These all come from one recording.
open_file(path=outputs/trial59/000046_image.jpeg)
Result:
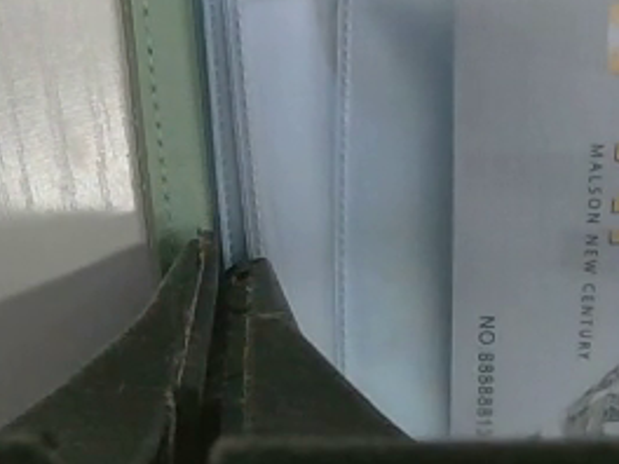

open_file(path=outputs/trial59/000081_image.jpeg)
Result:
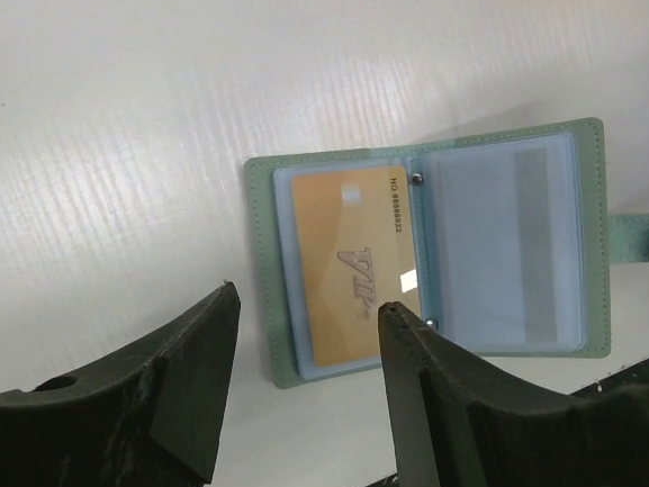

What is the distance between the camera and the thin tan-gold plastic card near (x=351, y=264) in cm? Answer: 20.0
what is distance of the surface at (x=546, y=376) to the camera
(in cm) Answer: 24.0
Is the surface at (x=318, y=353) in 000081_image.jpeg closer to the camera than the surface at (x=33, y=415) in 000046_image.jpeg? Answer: no
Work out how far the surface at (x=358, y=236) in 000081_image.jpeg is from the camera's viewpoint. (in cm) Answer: 20.1
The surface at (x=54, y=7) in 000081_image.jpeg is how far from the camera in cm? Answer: 17.5
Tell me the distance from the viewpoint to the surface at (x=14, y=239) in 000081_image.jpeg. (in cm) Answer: 17.5
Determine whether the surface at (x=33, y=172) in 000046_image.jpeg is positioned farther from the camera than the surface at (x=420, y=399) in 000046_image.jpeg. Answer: no
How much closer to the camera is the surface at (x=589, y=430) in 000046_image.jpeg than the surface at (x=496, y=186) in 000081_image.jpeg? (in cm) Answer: 3.7
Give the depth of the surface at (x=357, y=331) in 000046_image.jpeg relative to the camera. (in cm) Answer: 15.7
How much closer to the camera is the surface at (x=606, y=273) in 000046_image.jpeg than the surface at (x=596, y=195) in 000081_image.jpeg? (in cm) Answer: 3.2
